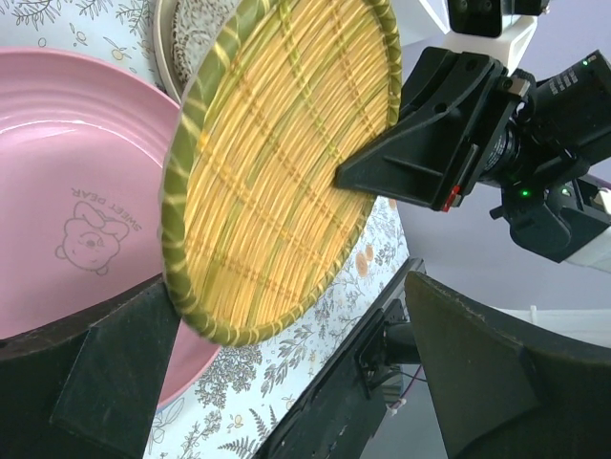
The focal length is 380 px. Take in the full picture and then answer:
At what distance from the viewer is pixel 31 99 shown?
0.196 metres

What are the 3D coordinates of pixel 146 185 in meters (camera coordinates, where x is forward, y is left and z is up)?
(0.246, 0.100, 0.032)

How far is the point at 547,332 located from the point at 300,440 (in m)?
0.355

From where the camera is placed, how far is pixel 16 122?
191 mm

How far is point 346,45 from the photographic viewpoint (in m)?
0.170

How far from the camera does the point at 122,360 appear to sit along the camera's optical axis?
9.7 cm

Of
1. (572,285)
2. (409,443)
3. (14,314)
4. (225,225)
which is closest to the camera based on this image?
(225,225)

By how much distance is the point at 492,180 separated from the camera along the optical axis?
0.304 metres

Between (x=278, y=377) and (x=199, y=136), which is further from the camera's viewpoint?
(x=278, y=377)

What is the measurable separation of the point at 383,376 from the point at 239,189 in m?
0.489

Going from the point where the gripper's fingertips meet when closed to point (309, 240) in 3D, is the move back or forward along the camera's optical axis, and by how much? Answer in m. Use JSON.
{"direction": "forward", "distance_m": 0.064}

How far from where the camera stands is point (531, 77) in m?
0.261

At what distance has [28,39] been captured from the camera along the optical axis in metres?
0.230

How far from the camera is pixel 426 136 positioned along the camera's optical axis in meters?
0.241

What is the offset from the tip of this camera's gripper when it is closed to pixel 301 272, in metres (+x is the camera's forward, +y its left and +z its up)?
(0.063, -0.003, -0.004)

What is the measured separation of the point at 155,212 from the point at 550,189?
12.00 inches

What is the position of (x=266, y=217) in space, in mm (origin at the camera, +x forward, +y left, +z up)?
(174, 14, 7)

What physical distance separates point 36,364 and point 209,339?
91 millimetres

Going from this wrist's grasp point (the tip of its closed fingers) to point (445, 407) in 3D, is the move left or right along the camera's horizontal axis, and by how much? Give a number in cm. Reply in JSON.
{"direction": "right", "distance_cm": 4.5}

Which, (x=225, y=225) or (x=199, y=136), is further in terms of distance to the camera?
(x=225, y=225)

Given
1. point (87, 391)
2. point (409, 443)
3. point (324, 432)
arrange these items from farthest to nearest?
point (409, 443) > point (324, 432) > point (87, 391)

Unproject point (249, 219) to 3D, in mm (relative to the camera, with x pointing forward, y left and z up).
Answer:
(161, 21, 6)

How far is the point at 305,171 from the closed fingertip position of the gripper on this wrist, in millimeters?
64

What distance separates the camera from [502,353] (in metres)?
0.080

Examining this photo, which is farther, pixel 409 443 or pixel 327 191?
pixel 409 443

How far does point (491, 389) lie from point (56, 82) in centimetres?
24.3

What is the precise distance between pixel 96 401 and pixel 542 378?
9.3 cm
